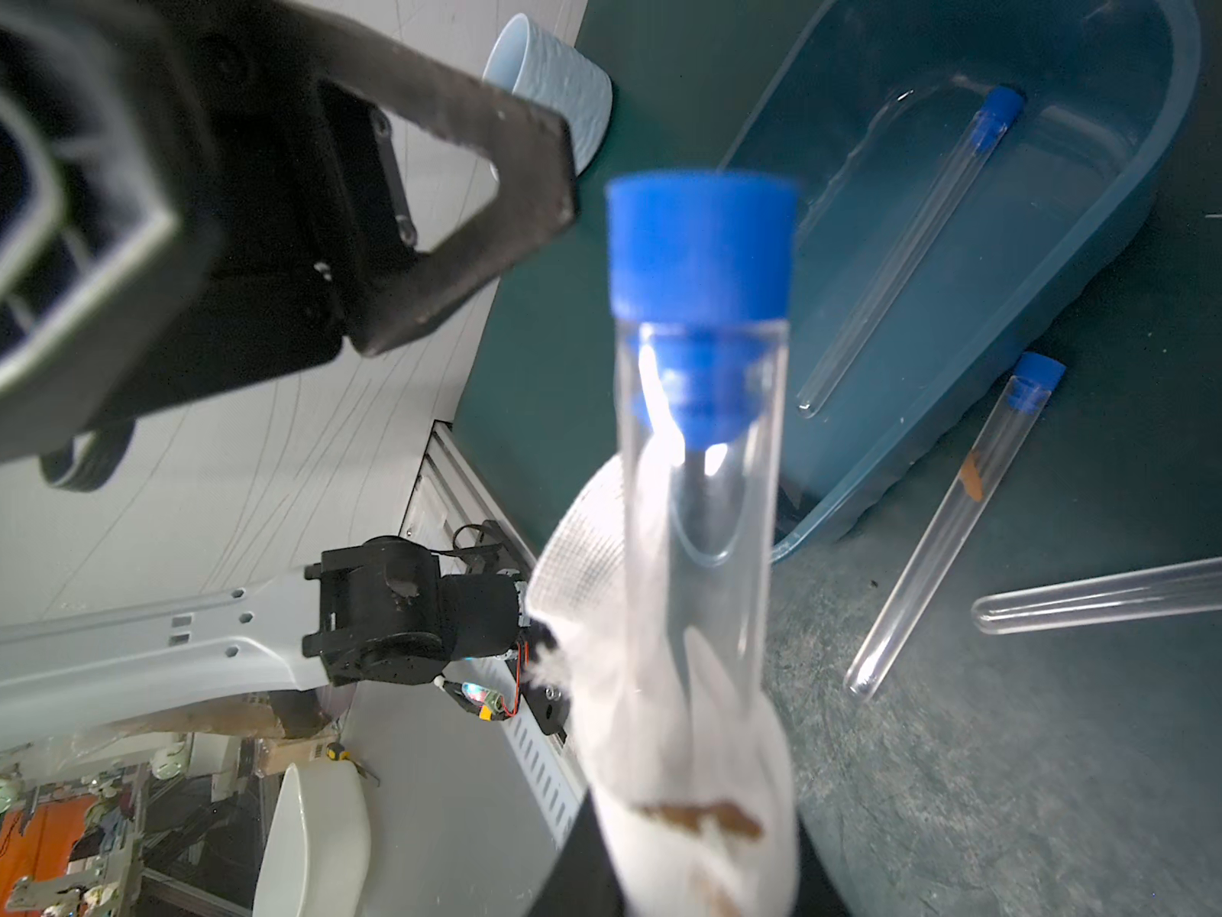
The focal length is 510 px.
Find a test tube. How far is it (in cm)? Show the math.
Location: (1036, 374)
Endpoints: (851, 691), (1046, 357)
Apparent size = sqrt((1046 - 851)^2 + (691 - 357)^2) = 387 px
Real size ≈ 15.8 cm
Distance from the camera = focal length * real size / apparent size = 510 * 15.8 / 387 = 20.8 cm
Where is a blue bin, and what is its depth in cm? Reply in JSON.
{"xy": [887, 74], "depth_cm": 25.6}
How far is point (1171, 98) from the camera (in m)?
0.143
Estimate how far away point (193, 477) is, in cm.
50.6
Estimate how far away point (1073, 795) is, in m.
0.183
